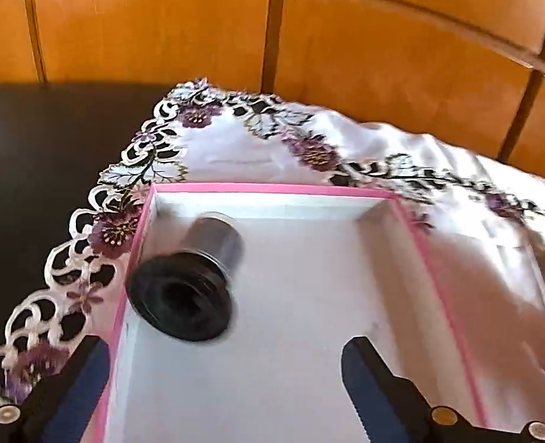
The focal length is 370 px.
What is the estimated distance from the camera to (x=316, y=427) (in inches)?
6.61

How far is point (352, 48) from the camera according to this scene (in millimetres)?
436

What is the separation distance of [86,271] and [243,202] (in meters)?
0.124

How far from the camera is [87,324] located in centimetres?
19.6

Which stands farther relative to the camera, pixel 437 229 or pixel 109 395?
pixel 437 229

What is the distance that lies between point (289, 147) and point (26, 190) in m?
0.261

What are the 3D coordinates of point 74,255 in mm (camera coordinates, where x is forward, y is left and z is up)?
(236, 143, -24)

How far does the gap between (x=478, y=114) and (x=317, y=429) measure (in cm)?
48.5

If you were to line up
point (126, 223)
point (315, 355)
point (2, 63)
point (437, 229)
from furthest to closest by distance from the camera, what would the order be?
point (2, 63) → point (437, 229) → point (126, 223) → point (315, 355)

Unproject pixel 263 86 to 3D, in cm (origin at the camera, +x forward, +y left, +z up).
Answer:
(49.1, 0.9, 19.1)

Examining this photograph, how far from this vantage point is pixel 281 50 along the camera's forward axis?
1.483 feet

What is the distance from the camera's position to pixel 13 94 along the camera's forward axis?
449mm

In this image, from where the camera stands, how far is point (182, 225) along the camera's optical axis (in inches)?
10.27

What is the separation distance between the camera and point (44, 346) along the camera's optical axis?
17.8 cm

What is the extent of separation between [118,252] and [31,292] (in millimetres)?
70

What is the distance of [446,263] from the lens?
275mm

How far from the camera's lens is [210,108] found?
0.410 metres

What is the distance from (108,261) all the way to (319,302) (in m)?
0.146

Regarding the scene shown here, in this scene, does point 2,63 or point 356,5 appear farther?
point 2,63

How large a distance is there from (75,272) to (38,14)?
47.9 cm

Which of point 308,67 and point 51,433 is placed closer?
point 51,433

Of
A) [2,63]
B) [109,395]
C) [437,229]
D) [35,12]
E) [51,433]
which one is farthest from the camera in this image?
[2,63]

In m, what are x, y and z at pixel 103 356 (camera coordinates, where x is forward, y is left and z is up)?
(0.096, 0.050, -0.041)
